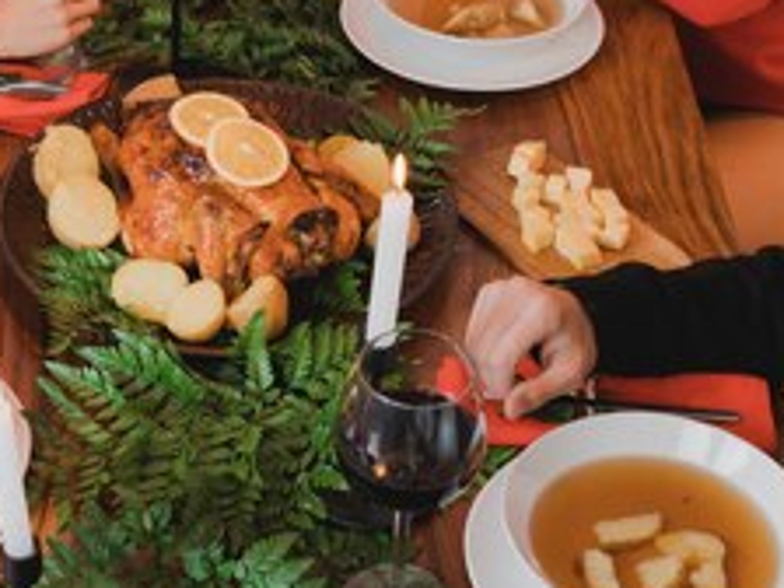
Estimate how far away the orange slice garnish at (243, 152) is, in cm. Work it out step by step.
Edge pixels: (205, 153), (290, 153)
Actual size ≈ 7.3 cm
Size in the image = 290 − 205 = 85 px
Focal length ≈ 1710 px
Depth = focal length × actual size ÷ size in the image = 1710 × 7.3 ÷ 85 = 146.9 cm
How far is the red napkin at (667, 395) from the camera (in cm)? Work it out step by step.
Edge pixels: (484, 410), (778, 414)
Actual size ≈ 24.9 cm
Size in the image = √((778 − 484)² + (414 − 410)²) = 294 px
Depth = focal length × actual size ÷ size in the image = 1710 × 24.9 ÷ 294 = 144.8 cm
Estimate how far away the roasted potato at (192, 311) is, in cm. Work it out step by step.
Edge pixels: (197, 278), (196, 345)
Actual size ≈ 5.4 cm
Size in the image = √((197 − 196)² + (345 − 278)²) = 67 px
Depth = focal length × actual size ÷ size in the image = 1710 × 5.4 ÷ 67 = 137.8 cm
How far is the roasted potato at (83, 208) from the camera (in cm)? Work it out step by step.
Edge pixels: (45, 217), (119, 217)
Actual size ≈ 6.4 cm
Size in the image = 119 − 45 = 74 px
Depth = focal length × actual size ÷ size in the image = 1710 × 6.4 ÷ 74 = 147.9 cm
